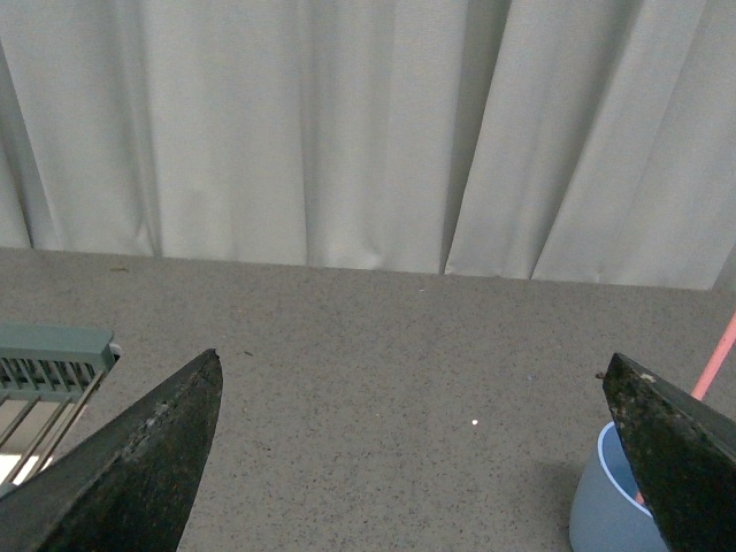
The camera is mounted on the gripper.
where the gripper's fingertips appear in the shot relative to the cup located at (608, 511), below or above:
above
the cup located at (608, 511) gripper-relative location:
right by 14.3 cm, down by 19.8 cm, forward by 9.8 cm
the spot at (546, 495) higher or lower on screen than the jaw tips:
lower
